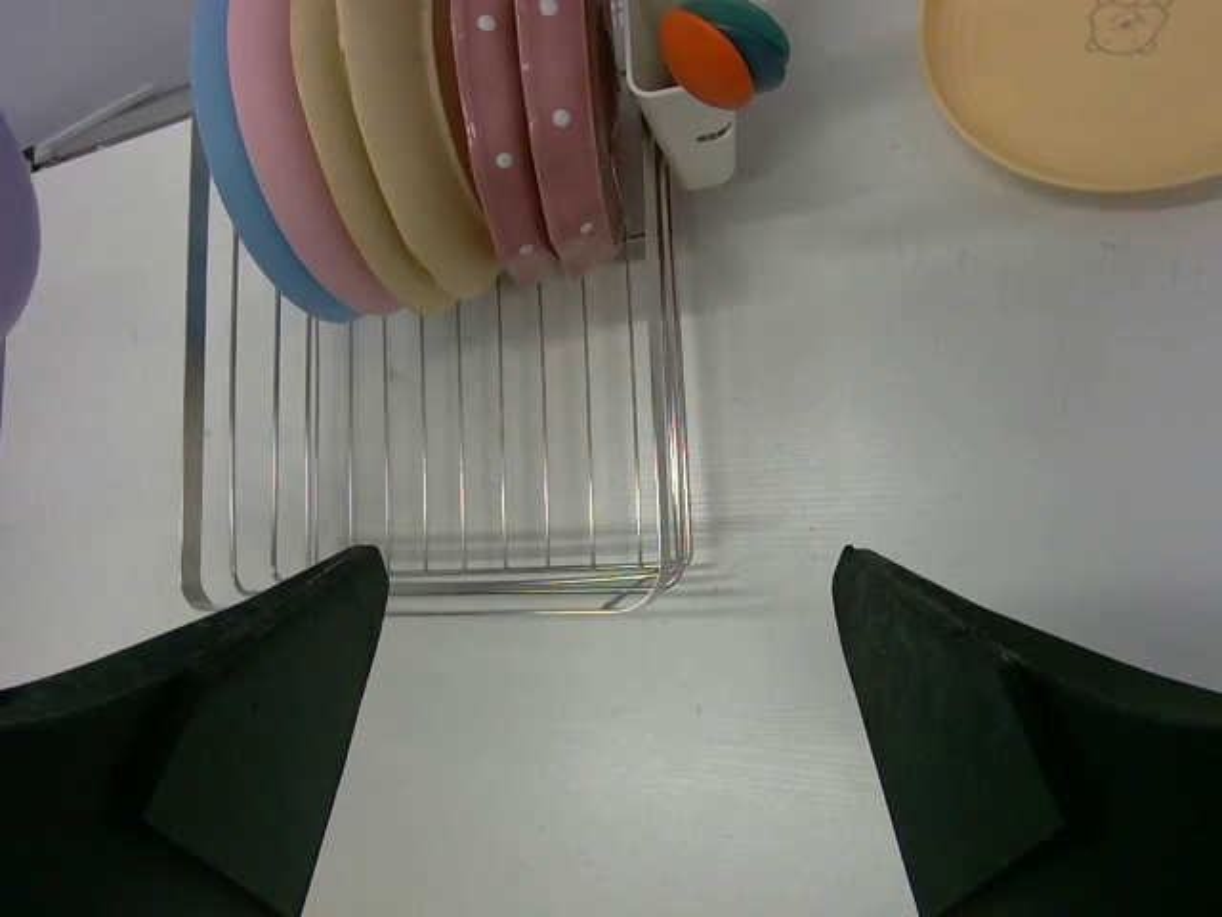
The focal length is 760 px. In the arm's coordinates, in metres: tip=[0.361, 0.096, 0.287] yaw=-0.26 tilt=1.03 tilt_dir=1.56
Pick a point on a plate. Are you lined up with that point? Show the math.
Plate: pixel (1083, 94)
Where the gripper would land if lowered vertically: (817, 551)
Gap right in the image: about 0.142 m
Gap up in the image: about 0.226 m
Image right, in the arm's axes = (cos(yaw), sin(yaw)) = (cos(-0.26), sin(-0.26)) = (0.966, -0.257)
Image up, in the arm's axes = (-sin(yaw), cos(yaw)) = (0.257, 0.966)
Move = gap right * image right + gap up * image up = 0.142 * (0.966, -0.257) + 0.226 * (0.257, 0.966) = (0.195, 0.182) m
Target = tip + move = (0.361, 0.096) + (0.195, 0.182) = (0.556, 0.278) m
Distance to move = sqrt(0.195^2 + 0.182^2) = 0.267 m
Lined up (within 0.02 m)? 0.267 >= 0.02, so no
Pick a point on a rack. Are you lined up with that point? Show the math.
Rack: pixel (499, 440)
Where the gripper would land if lowered vertically: (817, 551)
Gap right in the image: about -0.196 m
Gap up in the image: about 0.072 m
Image right, in the arm's axes = (cos(yaw), sin(yaw)) = (cos(-0.26), sin(-0.26)) = (0.966, -0.257)
Image up, in the arm's axes = (-sin(yaw), cos(yaw)) = (0.257, 0.966)
Move = gap right * image right + gap up * image up = -0.196 * (0.966, -0.257) + 0.072 * (0.257, 0.966) = (-0.171, 0.120) m
Target = tip + move = (0.361, 0.096) + (-0.171, 0.120) = (0.190, 0.216) m
Distance to move = sqrt((-0.171)^2 + 0.120^2) = 0.209 m
Lined up (within 0.02 m)? 0.209 >= 0.02, so no
